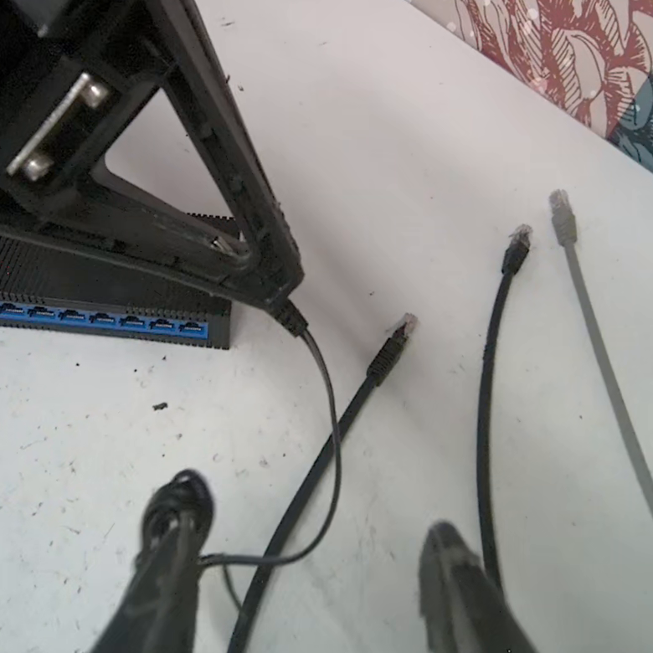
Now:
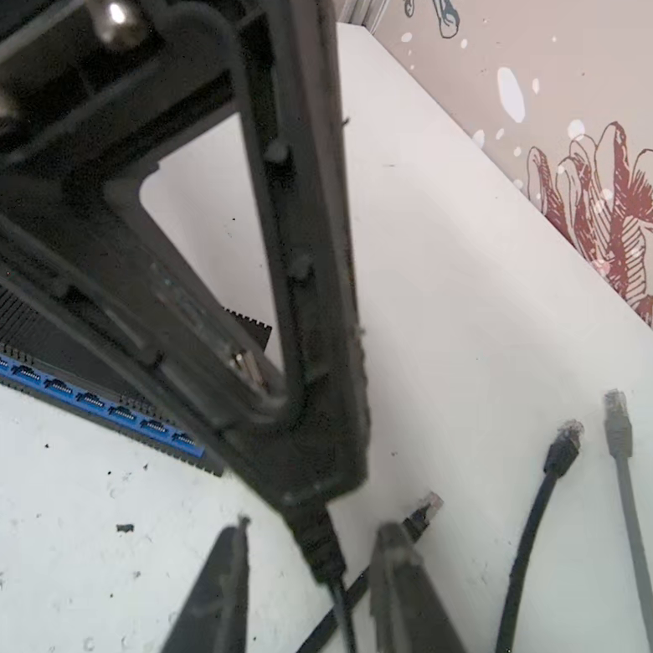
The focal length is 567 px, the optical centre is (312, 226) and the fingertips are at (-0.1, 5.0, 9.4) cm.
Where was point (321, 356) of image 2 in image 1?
[262, 224]
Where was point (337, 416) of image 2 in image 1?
[279, 250]
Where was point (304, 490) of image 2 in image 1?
[275, 294]
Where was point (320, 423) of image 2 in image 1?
[272, 258]
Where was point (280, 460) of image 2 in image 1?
[257, 284]
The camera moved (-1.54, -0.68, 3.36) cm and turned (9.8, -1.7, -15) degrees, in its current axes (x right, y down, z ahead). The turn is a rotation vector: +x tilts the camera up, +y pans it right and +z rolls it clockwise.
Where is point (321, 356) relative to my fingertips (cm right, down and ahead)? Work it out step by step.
Same point in image 1: (262, 224)
Lens distortion: small, but non-square pixels can throw off triangulation
Depth ≈ 8.0 cm
Right of the camera = (x − centre x) × depth / focal length = (321 − 312) × 8.0 / 567 = 0.1 cm
Down from the camera = (y − centre y) × depth / focal length = (356 − 226) × 8.0 / 567 = 1.8 cm
From the fingertips = (right, down, depth) − fingertips = (0.1, 1.8, 8.0) − (-0.1, 5.0, 9.4) = (0.2, -3.2, -1.4) cm
Between the fingers? no
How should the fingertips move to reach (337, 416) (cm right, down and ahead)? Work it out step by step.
Same point in image 1: (279, 250)
Lens distortion: small, but non-square pixels can throw off triangulation
Depth ≈ 8.0 cm
Right of the camera ≈ 0.4 cm
Down from the camera ≈ 2.5 cm
From the fingertips = (right, down, depth) − fingertips = (0.4, 2.5, 8.0) − (-0.1, 5.0, 9.4) = (0.5, -2.5, -1.4) cm
Between the fingers? no
